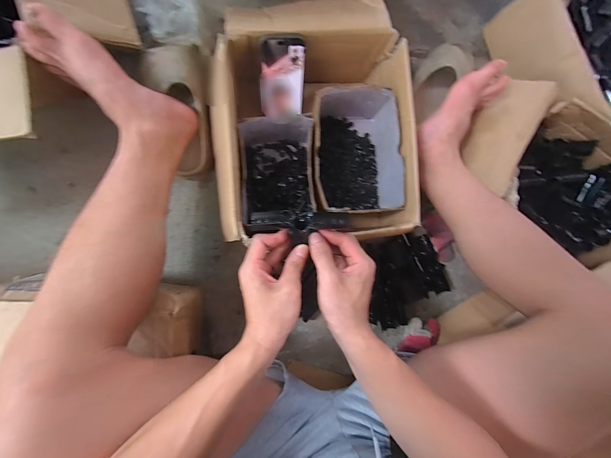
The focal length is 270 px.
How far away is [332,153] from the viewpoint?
1.765 feet

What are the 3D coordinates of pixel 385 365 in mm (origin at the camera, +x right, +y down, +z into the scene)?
(90, 154, 302)

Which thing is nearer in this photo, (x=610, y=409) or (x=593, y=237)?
(x=610, y=409)

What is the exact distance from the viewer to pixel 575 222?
560mm

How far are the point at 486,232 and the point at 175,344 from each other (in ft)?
1.652

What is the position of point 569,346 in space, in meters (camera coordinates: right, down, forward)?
(0.353, 0.158, 0.359)

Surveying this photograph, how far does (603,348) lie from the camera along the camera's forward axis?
13.48 inches

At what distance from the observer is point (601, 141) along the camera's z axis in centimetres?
54.6

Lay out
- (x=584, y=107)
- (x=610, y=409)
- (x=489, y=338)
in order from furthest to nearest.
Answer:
(x=584, y=107) > (x=489, y=338) > (x=610, y=409)

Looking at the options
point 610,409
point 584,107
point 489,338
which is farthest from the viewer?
point 584,107

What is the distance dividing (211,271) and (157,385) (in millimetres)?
230

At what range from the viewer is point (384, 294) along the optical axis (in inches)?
21.53

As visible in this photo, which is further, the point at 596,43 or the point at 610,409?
the point at 596,43

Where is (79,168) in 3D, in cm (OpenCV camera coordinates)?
(-41.5, -11.2, 49.1)

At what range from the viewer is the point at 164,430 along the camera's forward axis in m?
0.262

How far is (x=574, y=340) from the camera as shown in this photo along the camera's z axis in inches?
14.09

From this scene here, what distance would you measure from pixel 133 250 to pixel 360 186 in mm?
405

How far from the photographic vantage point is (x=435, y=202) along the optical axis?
1.583ft

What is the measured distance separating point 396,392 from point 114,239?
386 mm

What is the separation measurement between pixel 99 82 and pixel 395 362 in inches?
20.45

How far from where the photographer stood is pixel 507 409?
0.357 m

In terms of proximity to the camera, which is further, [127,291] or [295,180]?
[295,180]

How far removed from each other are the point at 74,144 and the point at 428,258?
0.705 m
